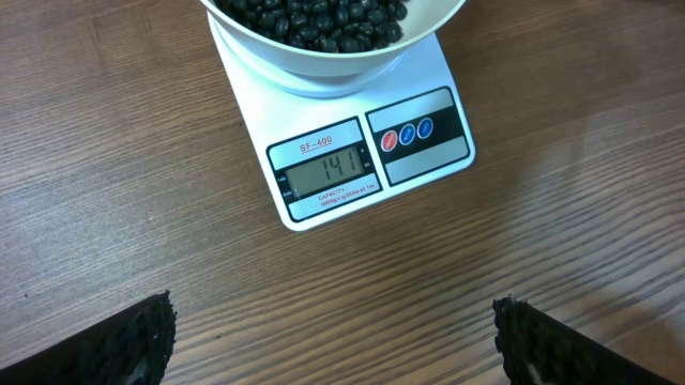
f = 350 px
What's the as-the-crow-flies distance from the scale at (360, 135) to the display at (317, 174), in millimeters? Reply in plain English.
Roughly 41 millimetres in a straight line.

I'm curious how wide the display at (317, 174) is. [millimeters] Reply in plain English.
Around 20 millimetres across.

Sanity check: how long is the display at (317, 174) really, in millimeters? Reply in plain English.
Somewhere around 50 millimetres.

Tell me the distance between the camera and the bowl at (310, 63). [millimeters] Reply in plain English.
The bowl at (310, 63) sits about 174 millimetres away.

